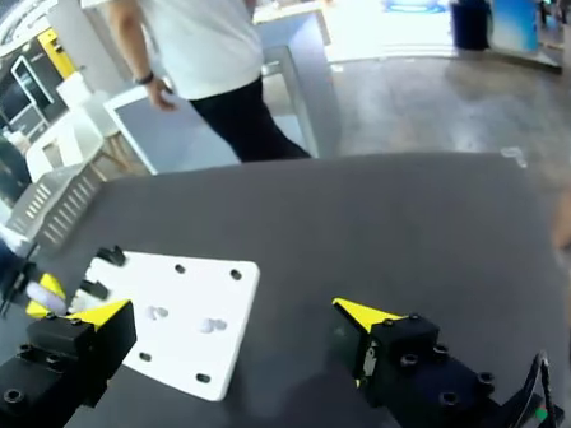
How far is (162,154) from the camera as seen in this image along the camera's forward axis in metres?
1.64

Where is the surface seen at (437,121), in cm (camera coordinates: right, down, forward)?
(98.6, -56.7, 144.7)

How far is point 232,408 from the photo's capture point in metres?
0.20

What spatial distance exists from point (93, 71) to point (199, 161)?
2.21 meters

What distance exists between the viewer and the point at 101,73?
7.832 ft

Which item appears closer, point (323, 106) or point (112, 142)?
point (323, 106)

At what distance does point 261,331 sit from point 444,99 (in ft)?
6.53

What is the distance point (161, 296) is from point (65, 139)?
169.9 cm

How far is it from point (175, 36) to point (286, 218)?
61.2cm

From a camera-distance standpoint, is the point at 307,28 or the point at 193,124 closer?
the point at 307,28

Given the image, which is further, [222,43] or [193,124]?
[193,124]

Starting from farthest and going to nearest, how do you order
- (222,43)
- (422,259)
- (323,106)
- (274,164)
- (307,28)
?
1. (323,106)
2. (307,28)
3. (222,43)
4. (274,164)
5. (422,259)

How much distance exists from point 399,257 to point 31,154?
2.28 meters

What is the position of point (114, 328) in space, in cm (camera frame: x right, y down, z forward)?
(-5.8, 4.1, 7.4)

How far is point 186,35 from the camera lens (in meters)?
0.57

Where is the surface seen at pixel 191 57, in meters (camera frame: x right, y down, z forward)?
(-0.246, -0.438, 0.629)

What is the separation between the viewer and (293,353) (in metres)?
0.23

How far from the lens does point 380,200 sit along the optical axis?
0.32 metres

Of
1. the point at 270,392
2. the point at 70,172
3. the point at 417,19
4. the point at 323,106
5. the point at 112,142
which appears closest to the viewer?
the point at 270,392

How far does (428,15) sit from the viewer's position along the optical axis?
7.866ft

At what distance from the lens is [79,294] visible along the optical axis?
0.33m

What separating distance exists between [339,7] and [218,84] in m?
3.11

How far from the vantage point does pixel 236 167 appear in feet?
1.43
